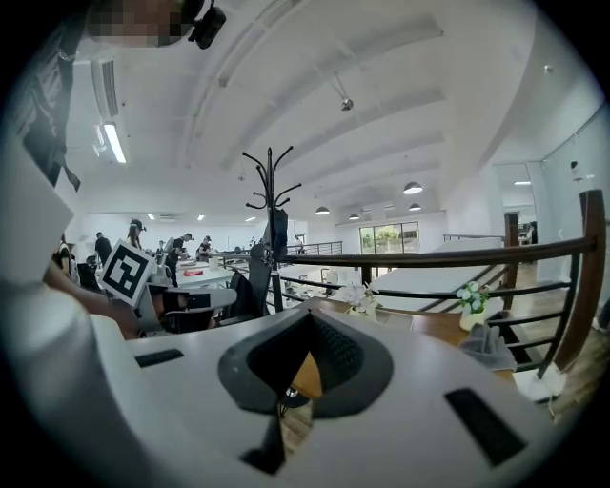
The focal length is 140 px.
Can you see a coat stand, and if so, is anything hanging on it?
Yes, there is a dark coat stand with curved hooks, and something dark is hanging on it.

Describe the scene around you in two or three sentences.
I'm in a bright, open indoor space with a white ceiling, hanging lamps and a curved railing on the right. A dark coat stand rises in the middle, with white and bluish flowers near the railing. Several people are around white tables in the background on the left.

What's the camera's distance to the spot at pixel column 339, row 196?
Roughly 19.6 feet from the viewpoint.

What's the range from the camera to the flower near column 360, row 297?
Close to 1.7 feet.

If you measured from the camera, how much farther would the spot at pixel column 314, row 149 be than the spot at pixel column 266, row 174?
It's 8.9 feet farther away.

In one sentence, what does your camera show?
It shows a wide fisheye view of a large white room with a coat stand, a railing, some flowers, and people around tables in the distance.

